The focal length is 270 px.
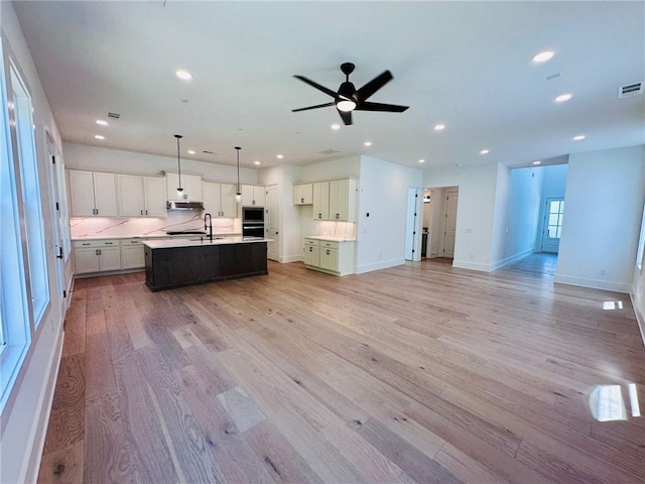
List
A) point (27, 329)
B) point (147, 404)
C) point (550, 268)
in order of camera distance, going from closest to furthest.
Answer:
point (27, 329), point (147, 404), point (550, 268)

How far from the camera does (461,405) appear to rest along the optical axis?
2098 millimetres

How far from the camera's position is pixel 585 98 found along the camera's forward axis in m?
3.09

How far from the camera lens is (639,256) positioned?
16.1 ft

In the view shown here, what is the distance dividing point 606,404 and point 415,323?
1.83m

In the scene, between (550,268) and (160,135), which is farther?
(550,268)

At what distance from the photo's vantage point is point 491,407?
208 centimetres

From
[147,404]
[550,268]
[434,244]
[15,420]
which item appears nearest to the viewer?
[15,420]

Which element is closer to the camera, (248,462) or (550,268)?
(248,462)

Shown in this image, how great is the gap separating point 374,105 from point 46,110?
4.06m

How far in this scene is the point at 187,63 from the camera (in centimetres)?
255

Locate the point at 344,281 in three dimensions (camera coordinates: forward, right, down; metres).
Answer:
(5.83, 0.48, 0.87)

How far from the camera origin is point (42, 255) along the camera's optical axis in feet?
7.73

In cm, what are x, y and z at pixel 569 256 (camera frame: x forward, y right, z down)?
(588, 547, 32)

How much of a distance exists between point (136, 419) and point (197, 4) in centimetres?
294

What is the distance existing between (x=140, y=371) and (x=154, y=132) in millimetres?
4186

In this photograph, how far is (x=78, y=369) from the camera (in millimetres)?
2480

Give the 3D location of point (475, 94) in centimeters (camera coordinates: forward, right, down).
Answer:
(307, 176, -170)

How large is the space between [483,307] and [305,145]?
443cm

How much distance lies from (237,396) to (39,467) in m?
1.12

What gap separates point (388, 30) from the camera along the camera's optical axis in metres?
2.06

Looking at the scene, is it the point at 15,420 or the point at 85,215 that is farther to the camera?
the point at 85,215

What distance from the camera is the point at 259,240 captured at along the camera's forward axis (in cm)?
617
